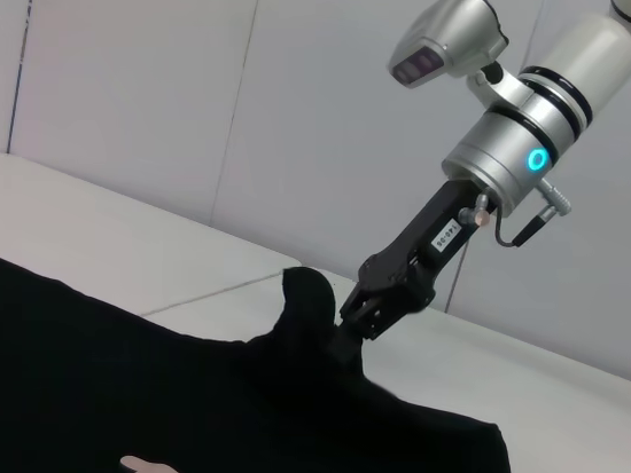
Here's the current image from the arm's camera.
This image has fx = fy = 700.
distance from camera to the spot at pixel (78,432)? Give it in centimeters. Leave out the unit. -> 42
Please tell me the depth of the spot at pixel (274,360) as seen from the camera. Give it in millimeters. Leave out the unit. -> 541
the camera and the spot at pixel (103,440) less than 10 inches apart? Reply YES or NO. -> NO
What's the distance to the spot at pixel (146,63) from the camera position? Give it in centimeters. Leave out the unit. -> 104
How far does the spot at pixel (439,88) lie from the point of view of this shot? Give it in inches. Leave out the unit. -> 35
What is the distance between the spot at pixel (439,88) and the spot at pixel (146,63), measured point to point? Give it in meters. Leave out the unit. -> 0.44
